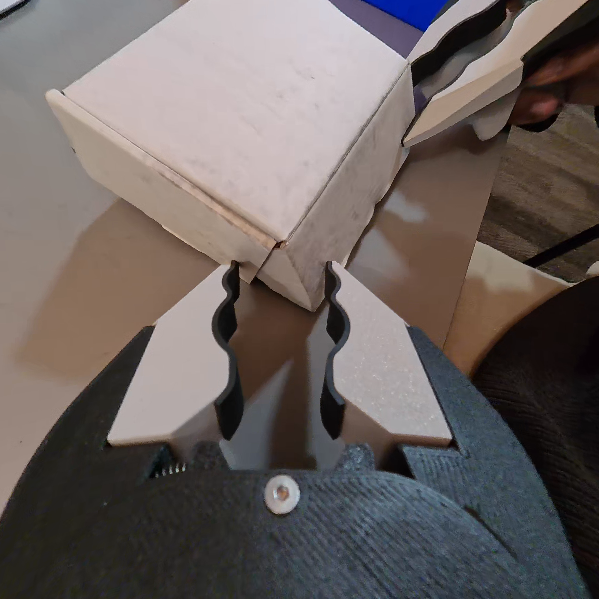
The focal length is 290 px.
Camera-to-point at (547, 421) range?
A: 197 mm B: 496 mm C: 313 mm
A
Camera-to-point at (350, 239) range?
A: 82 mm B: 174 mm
B
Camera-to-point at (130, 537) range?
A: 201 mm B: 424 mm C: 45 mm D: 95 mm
C
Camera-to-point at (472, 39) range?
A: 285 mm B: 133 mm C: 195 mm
C
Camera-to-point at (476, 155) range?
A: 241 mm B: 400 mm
A
